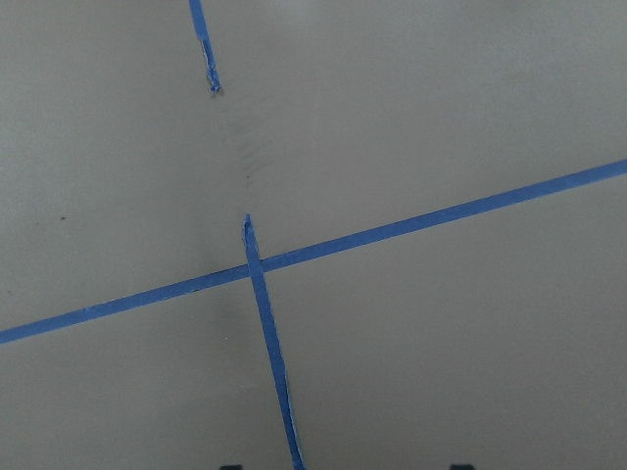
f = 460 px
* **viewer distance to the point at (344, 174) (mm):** 349
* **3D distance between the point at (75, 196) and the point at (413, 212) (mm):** 271
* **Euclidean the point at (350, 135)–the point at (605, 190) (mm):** 188
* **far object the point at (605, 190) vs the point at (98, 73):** point at (98, 73)
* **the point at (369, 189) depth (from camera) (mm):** 345
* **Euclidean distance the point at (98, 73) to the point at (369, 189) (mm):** 254
